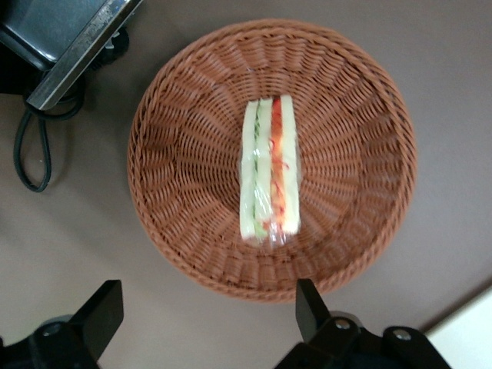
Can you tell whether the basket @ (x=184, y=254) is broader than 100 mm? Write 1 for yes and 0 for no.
1
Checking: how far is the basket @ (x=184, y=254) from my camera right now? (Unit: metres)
I'd estimate 0.344 m.
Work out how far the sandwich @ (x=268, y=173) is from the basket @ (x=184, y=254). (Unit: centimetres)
About 15.2 cm apart.
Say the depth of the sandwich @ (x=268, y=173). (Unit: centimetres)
The depth is 26.1 cm.
